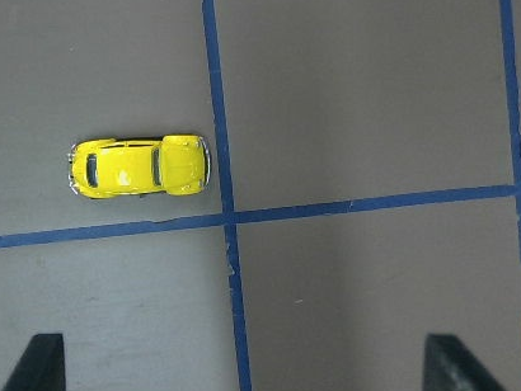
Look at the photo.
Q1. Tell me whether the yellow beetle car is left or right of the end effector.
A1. Left

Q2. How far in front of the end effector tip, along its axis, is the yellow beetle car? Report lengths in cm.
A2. 30.6 centimeters

